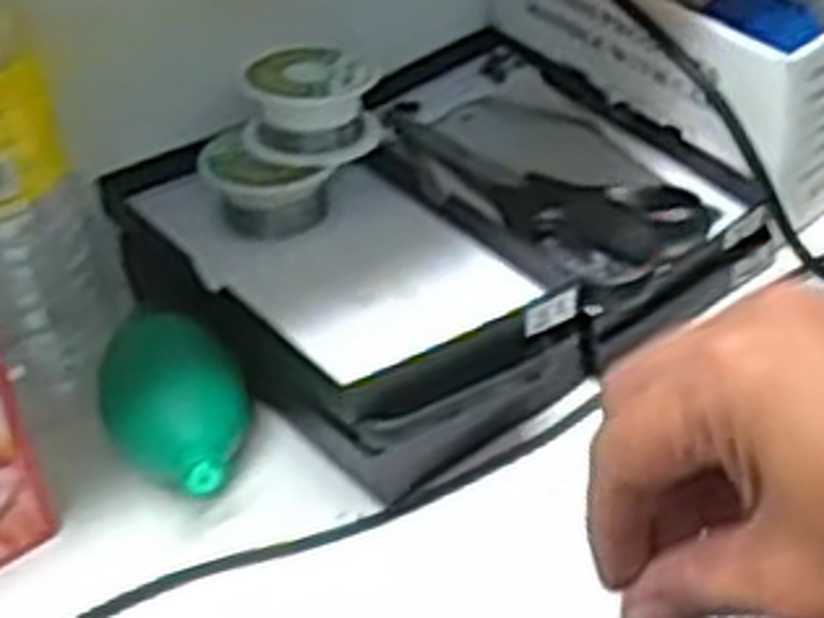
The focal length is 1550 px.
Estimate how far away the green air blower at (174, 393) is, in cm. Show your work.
Edge pixels: (176, 313), (177, 493)
Physical size ≈ 6.4 cm
Size in pixels = √((177 − 176)² + (493 − 313)²) = 180 px
Depth = focal length × physical size / size in pixels = 1550 × 6.4 / 180 = 55.1 cm
